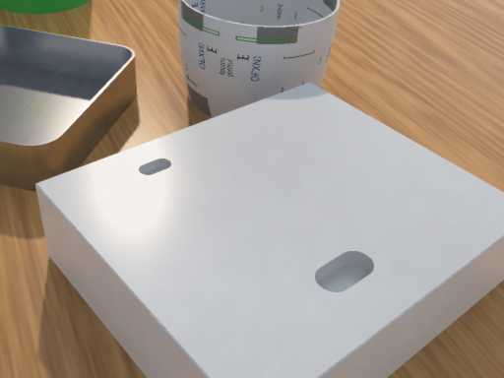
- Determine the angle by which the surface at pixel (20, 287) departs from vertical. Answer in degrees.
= 90
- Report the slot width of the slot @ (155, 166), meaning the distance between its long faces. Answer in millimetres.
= 9
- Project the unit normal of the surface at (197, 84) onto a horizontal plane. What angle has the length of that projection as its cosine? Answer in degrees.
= 8
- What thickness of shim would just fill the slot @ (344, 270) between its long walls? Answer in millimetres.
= 14
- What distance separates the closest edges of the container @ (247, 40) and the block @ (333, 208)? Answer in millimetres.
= 18
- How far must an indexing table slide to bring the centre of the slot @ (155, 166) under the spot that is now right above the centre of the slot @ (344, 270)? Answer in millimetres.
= 98
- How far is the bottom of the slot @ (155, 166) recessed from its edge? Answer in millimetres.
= 5
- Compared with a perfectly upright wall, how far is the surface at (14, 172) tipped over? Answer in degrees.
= 0
